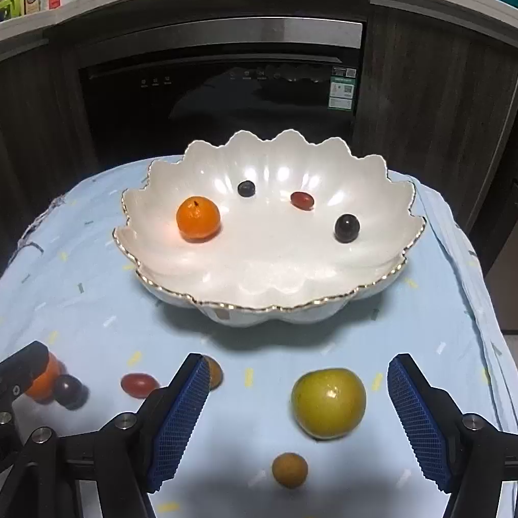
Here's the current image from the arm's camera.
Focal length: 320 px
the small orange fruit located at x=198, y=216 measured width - 4 centimetres
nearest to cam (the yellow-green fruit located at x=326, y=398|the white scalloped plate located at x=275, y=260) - the yellow-green fruit
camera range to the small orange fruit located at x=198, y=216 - 30 centimetres
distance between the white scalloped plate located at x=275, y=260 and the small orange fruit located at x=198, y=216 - 9 centimetres
